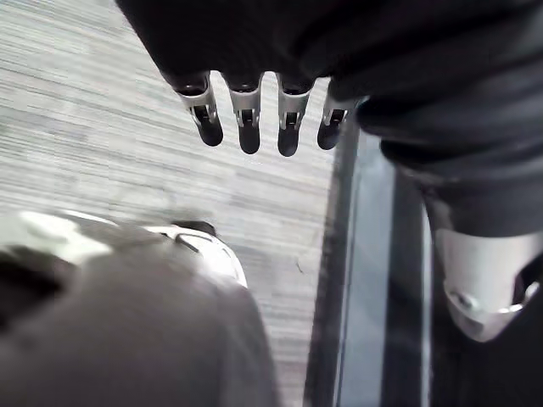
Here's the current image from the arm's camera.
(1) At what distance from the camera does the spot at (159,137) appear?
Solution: 55.7 cm
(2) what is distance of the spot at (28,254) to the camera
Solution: 21.1 cm
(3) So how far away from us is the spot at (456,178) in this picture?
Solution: 7.1 cm
